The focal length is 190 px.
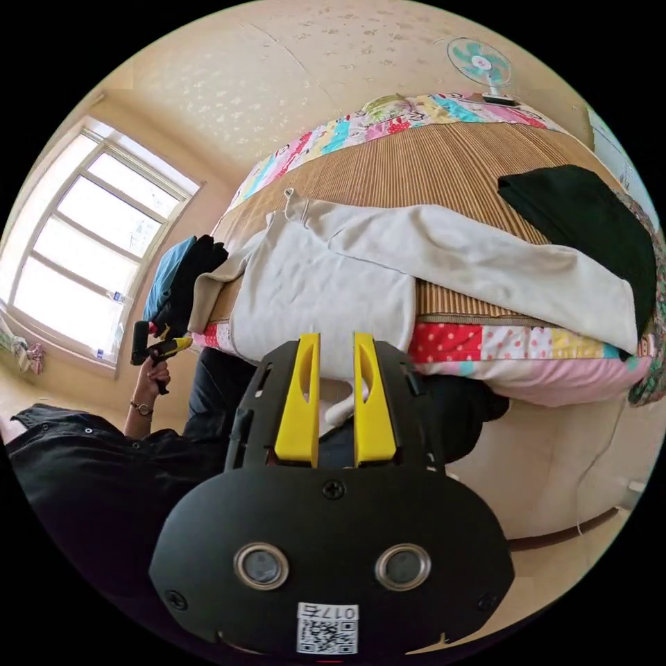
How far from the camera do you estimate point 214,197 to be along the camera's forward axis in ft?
4.582

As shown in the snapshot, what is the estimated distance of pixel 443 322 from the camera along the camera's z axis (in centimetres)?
25.5

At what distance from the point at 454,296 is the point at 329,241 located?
27.9cm

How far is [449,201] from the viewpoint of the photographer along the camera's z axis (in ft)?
1.005

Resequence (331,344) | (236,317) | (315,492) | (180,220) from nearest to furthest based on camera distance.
(315,492), (331,344), (236,317), (180,220)

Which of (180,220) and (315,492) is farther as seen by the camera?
(180,220)

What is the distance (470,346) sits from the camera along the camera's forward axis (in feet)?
0.764

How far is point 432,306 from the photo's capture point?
26.7 cm

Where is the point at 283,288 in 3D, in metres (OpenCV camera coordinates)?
(-0.120, -0.123, 0.444)

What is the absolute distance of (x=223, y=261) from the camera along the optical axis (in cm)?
72.0

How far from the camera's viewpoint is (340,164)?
1.849 ft

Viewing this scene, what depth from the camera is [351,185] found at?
18.97 inches

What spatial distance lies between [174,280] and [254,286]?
353 millimetres

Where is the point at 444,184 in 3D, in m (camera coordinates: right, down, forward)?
(0.260, -0.365, 0.324)

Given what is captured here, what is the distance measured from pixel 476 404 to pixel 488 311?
5.78 inches

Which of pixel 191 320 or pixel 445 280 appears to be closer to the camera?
pixel 445 280

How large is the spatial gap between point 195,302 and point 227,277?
0.473ft

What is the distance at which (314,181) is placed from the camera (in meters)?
0.601

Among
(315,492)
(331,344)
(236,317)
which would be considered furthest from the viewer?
(236,317)

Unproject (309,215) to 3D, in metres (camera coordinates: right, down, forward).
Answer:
(-0.059, -0.306, 0.421)

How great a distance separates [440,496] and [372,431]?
33 mm

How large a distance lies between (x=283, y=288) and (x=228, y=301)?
275 millimetres
